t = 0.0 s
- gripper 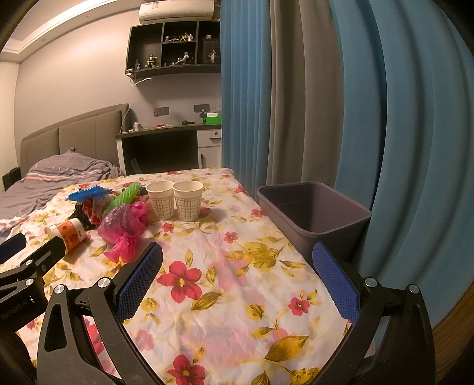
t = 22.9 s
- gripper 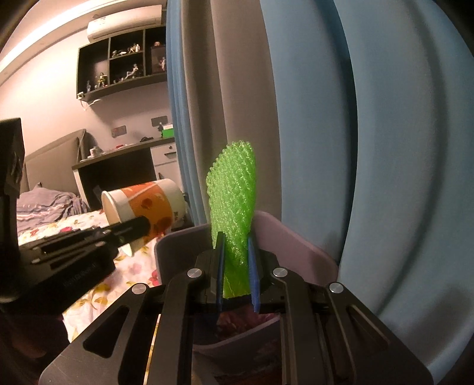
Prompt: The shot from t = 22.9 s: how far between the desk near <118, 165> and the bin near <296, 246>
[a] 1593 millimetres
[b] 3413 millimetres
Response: [a] 1593 millimetres

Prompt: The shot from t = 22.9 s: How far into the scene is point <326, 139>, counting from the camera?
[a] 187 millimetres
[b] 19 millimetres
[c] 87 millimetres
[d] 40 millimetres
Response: [a] 187 millimetres

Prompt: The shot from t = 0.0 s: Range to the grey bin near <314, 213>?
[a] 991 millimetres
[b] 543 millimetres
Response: [b] 543 millimetres

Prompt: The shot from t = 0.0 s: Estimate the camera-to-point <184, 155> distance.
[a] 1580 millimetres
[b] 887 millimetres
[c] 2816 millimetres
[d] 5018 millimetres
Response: [a] 1580 millimetres

